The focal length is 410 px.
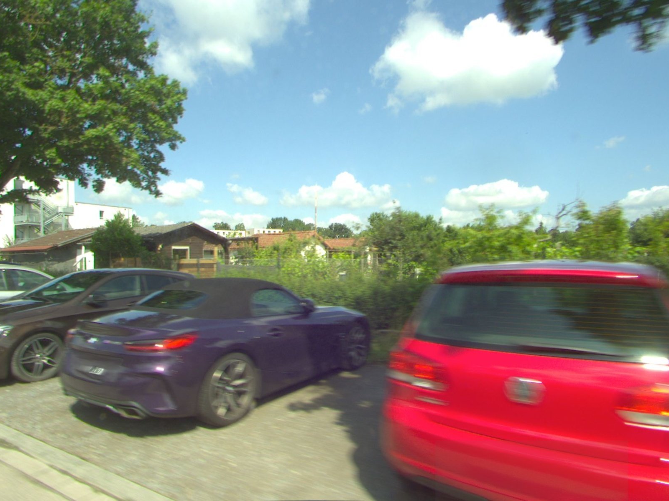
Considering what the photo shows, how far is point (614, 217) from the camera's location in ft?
31.6

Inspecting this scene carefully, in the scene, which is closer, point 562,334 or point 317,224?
point 562,334

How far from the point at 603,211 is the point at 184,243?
15014 millimetres

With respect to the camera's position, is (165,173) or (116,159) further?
(165,173)

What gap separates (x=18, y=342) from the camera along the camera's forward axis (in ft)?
16.1

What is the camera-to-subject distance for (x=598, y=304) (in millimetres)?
2527

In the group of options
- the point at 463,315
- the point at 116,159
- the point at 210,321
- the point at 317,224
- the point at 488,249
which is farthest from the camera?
the point at 317,224

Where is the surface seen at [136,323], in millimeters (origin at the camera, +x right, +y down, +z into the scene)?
(-1801, 635, 3617)

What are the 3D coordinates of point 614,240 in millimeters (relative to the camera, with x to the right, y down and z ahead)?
(6202, -206, 9485)

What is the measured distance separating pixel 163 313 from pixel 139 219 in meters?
29.7

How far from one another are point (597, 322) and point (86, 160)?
40.9 feet

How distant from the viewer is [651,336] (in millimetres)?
3715

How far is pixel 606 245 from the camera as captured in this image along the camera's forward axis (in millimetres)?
9447

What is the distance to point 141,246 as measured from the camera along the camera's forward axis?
16.1m

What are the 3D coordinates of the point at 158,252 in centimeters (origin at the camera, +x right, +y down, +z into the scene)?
(-723, 8, 1647)

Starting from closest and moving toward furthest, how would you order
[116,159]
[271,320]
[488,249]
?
[271,320] → [116,159] → [488,249]

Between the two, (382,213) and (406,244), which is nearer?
(406,244)

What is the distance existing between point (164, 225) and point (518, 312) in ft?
59.6

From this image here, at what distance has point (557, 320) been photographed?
401 centimetres

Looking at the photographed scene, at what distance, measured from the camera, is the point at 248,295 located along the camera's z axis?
4.34 m

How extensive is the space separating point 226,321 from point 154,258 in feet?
36.6

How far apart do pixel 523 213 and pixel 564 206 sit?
4.44 m

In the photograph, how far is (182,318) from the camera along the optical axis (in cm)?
384
